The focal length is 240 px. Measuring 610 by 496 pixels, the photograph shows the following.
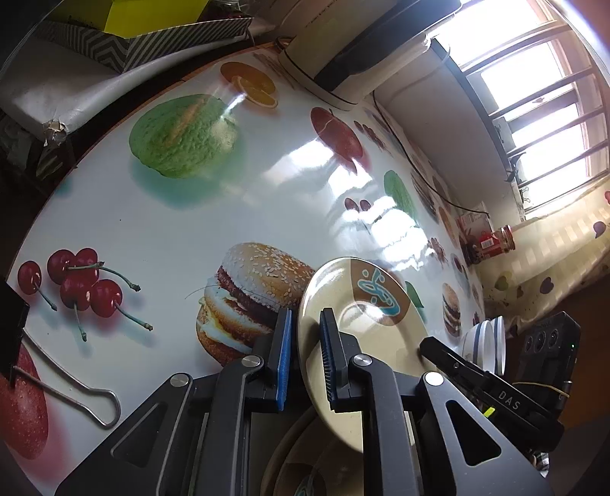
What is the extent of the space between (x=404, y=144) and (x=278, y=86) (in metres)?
0.32

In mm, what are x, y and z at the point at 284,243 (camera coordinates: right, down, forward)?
(-12, -8, 155)

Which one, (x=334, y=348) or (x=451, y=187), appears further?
(x=451, y=187)

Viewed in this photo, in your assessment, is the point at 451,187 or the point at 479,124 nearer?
the point at 479,124

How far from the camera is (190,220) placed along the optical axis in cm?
12.0

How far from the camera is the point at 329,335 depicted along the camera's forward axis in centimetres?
9.5

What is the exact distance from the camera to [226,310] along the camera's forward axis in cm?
11.9

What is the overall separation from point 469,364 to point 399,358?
0.06m

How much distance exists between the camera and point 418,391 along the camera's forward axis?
6.2 cm

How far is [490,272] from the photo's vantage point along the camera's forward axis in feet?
1.91

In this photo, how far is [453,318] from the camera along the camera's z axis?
1.005 feet

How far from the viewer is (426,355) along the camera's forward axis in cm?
16.9

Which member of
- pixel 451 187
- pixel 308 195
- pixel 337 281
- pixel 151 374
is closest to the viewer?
pixel 151 374

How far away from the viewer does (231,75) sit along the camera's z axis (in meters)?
0.17

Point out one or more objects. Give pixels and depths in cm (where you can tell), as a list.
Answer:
- glossy tablecloth [172, 229]: 11.2 cm
- cream plate [366, 324]: 16.5 cm
- binder clip [57, 378]

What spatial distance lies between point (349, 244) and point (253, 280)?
0.09m

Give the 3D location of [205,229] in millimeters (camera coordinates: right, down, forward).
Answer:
(-55, -15, 124)

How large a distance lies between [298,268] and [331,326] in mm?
61
